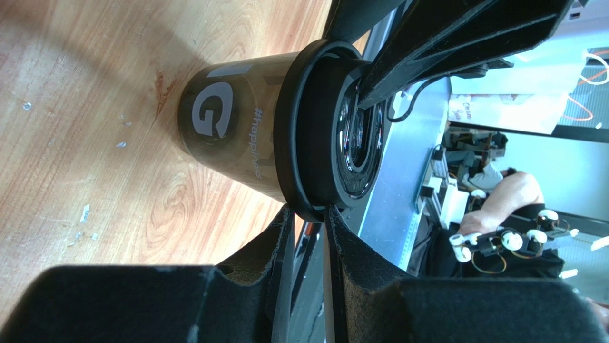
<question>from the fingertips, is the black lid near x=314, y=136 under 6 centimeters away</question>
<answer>yes</answer>
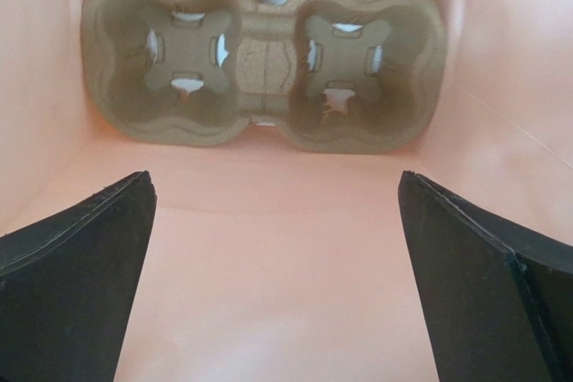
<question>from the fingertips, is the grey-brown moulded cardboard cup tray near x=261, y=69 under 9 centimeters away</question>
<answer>no</answer>
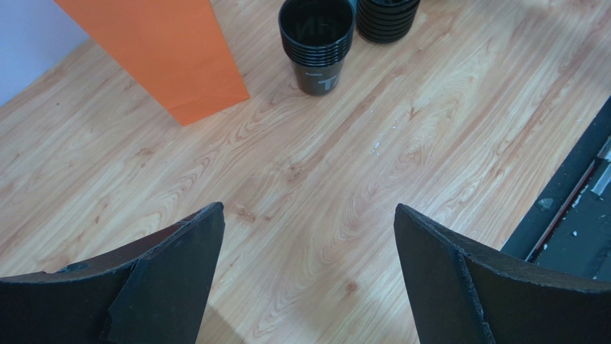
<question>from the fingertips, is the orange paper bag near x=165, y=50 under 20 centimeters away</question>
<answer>no</answer>
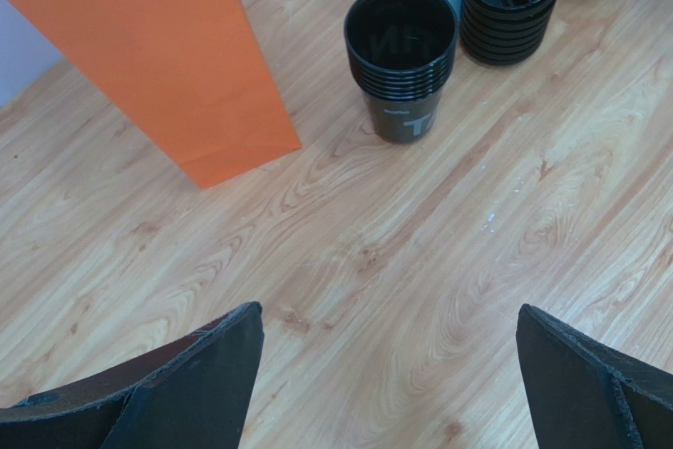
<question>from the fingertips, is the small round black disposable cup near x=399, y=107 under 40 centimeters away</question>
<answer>yes</answer>
